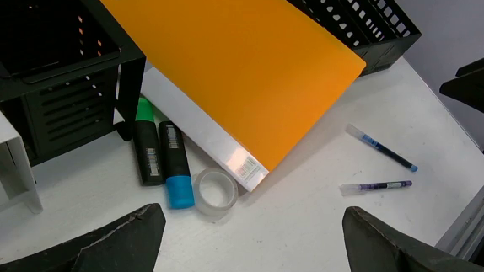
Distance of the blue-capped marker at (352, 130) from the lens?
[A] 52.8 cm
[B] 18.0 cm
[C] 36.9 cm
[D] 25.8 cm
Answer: A
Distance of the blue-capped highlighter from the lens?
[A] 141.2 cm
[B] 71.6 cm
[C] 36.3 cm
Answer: C
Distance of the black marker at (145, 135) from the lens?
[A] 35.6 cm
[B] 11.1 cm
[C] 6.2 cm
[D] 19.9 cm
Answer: A
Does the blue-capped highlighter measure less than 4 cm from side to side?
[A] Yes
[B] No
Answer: A
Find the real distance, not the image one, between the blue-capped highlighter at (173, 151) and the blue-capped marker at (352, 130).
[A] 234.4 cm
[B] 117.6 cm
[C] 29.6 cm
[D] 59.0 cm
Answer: C
